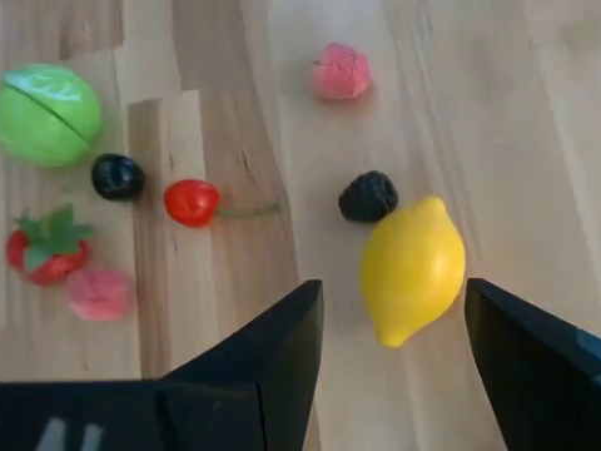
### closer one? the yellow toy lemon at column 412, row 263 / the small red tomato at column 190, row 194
The yellow toy lemon

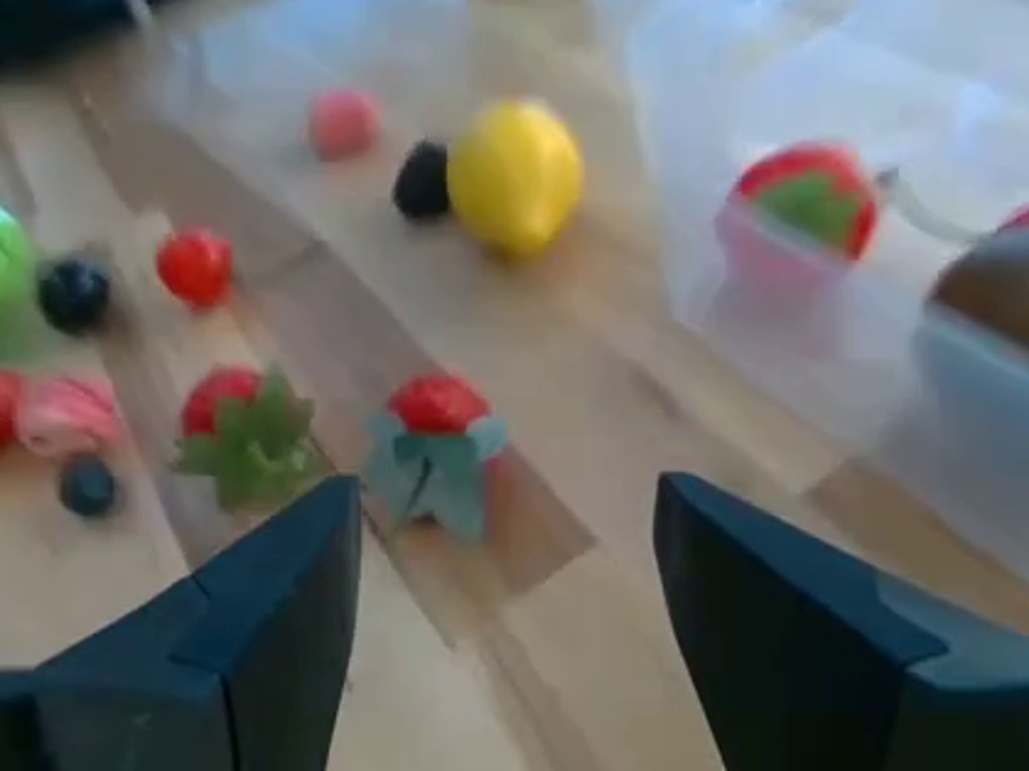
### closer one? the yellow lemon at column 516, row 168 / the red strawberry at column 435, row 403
The red strawberry

